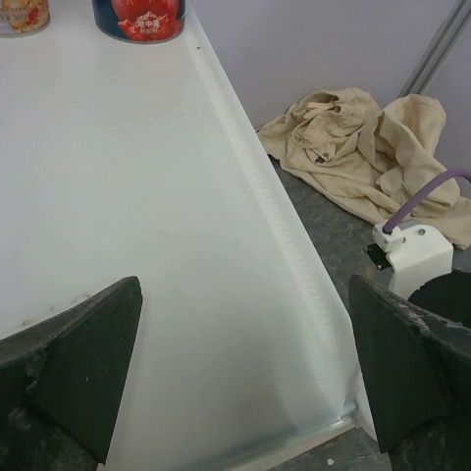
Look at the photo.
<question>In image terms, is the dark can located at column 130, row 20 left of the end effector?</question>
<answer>Yes</answer>
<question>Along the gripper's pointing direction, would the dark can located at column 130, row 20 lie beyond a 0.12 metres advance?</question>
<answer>Yes</answer>
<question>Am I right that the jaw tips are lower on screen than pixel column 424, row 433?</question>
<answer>No.</answer>
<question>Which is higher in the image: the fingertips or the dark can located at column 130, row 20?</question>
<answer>In the image, the dark can located at column 130, row 20 appears higher than the fingertips.</answer>
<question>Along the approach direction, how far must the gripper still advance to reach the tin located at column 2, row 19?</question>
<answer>Close to 19.8 centimetres.</answer>
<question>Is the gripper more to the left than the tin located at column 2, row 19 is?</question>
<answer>No</answer>
